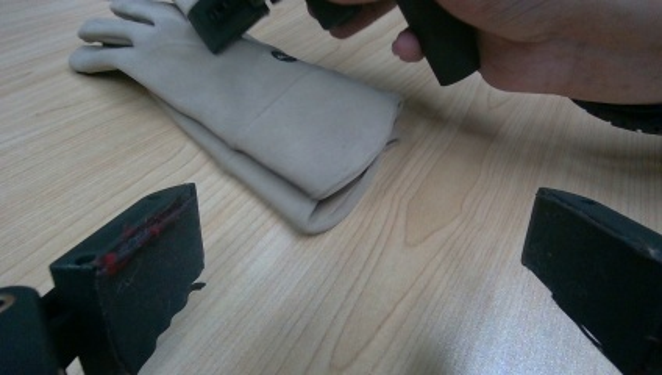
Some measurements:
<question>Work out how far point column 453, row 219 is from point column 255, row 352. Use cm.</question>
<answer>9.9 cm.</answer>
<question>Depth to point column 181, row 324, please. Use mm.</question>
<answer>118 mm.</answer>
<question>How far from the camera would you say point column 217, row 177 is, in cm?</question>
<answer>16.9 cm.</answer>
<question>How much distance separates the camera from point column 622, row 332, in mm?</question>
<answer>63 mm.</answer>
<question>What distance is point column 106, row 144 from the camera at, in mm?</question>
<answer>184 mm.</answer>
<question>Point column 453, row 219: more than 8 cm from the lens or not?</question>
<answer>Yes.</answer>
